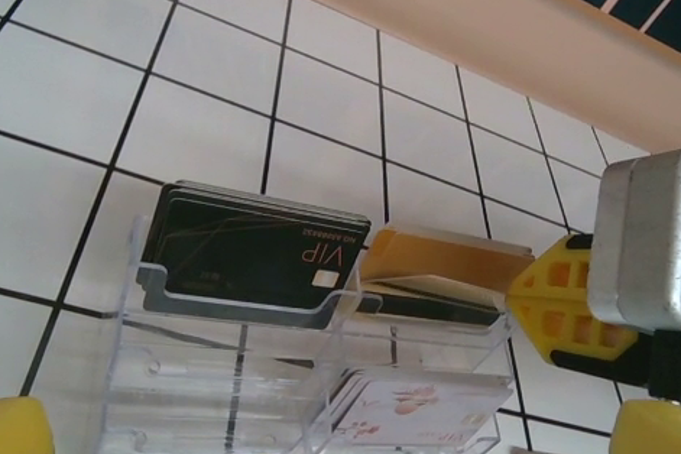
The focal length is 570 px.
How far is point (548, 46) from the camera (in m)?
0.644
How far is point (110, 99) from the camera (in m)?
0.388
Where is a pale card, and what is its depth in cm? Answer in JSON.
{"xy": [414, 411], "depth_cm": 27.9}
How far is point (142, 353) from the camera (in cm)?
29.4
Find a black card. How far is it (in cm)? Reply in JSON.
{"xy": [255, 252], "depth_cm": 23.8}
